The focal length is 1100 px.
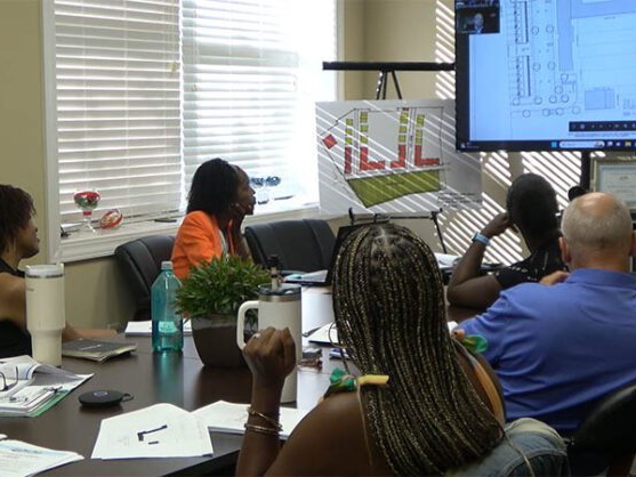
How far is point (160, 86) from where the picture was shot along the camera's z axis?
528 centimetres

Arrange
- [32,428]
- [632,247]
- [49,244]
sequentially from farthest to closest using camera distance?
[49,244], [632,247], [32,428]

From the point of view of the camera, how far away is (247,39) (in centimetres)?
586

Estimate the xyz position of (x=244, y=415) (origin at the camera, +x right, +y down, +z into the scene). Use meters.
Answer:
(-0.15, 0.37, 2.30)

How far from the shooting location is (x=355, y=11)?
6.51 m

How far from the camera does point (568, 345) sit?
8.11 feet

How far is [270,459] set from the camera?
1.92 m

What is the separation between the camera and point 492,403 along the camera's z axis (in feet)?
5.80

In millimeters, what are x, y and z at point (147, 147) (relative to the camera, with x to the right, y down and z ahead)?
(-815, -435, 5260)

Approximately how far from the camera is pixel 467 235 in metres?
6.33

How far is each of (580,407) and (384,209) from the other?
3386mm

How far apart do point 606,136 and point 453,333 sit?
335 centimetres

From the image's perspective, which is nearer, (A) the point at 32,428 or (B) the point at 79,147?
(A) the point at 32,428

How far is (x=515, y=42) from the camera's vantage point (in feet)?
17.7

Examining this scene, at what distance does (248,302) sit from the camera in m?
2.57

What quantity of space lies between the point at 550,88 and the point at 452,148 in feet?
2.39

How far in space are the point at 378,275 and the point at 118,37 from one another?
359cm

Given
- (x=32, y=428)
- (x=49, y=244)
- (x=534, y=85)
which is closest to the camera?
(x=32, y=428)

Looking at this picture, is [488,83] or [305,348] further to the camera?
[488,83]

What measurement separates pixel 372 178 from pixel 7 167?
211 cm

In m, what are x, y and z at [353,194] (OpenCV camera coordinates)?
(0.18, -0.23, 5.78)

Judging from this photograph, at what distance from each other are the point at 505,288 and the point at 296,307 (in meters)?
1.12
